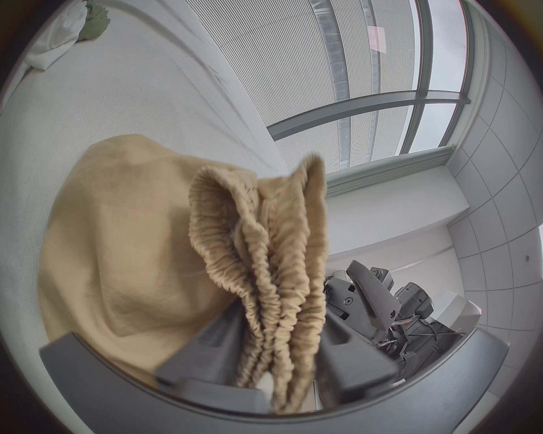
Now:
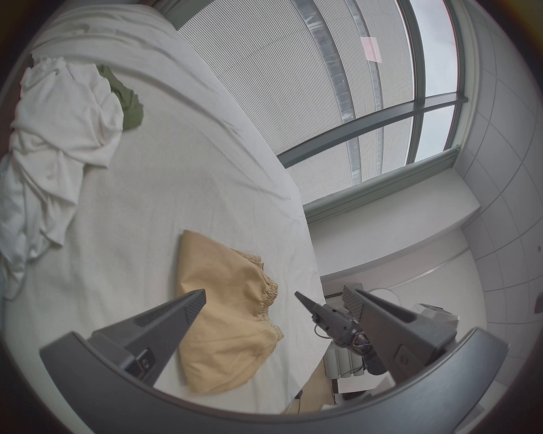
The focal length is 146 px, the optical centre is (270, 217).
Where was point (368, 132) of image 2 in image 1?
[362, 113]
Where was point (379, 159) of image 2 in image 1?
[369, 146]
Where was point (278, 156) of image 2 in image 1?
[266, 127]
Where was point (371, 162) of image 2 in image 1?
[362, 147]
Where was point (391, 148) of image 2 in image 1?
[384, 136]
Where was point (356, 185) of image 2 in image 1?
[344, 169]
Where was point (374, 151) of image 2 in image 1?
[366, 135]
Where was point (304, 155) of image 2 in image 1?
[293, 129]
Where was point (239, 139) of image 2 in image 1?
[222, 88]
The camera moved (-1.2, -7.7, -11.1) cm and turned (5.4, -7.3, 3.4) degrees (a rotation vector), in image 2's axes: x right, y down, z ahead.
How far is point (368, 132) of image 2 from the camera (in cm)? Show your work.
Match in image 1: (362, 113)
Lens distortion: too large to triangulate
Estimated depth ≈ 104.6 cm
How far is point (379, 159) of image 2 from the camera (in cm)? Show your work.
Match in image 1: (369, 146)
Lens distortion: too large to triangulate
Estimated depth ≈ 132.9 cm
